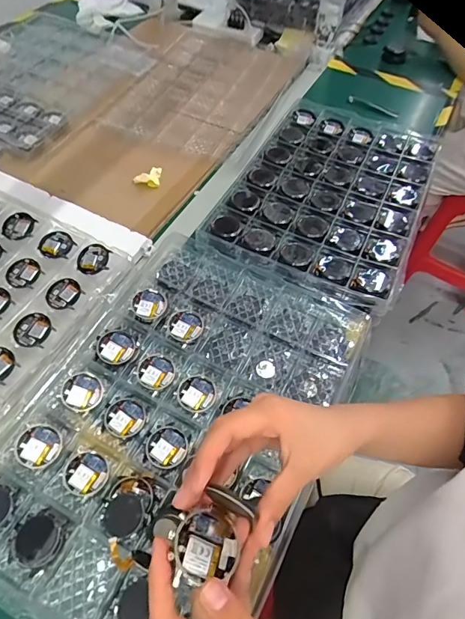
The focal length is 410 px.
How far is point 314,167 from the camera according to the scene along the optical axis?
0.732m

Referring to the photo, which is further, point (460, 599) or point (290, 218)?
point (290, 218)

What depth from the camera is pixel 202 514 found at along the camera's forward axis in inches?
11.25

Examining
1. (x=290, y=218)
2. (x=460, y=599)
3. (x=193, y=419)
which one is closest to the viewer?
(x=460, y=599)

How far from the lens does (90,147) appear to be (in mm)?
833

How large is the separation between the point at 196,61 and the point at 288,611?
106.5cm

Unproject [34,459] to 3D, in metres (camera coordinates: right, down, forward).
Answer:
(-0.206, 0.156, 0.430)

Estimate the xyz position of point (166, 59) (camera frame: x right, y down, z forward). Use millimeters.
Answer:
(-158, -601, 1006)

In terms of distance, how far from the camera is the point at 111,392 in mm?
481

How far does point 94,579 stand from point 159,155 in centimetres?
65.6

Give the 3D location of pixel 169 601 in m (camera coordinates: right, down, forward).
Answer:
(-0.038, 0.178, 0.251)

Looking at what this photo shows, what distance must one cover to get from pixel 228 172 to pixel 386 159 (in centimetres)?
28.6

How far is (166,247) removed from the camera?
58.9 cm

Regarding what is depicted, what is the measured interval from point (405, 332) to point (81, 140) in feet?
3.773

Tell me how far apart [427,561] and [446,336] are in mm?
1234

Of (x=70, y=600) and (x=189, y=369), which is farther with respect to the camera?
(x=189, y=369)

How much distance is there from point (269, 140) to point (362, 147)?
0.175m

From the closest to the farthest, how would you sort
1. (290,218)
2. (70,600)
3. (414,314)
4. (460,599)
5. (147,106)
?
(460,599), (70,600), (290,218), (147,106), (414,314)

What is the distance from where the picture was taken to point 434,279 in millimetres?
1526

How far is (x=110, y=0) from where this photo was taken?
121.8 centimetres

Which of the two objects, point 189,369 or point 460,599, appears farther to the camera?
point 189,369

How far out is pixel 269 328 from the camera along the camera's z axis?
53.2 centimetres

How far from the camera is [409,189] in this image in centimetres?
70.7
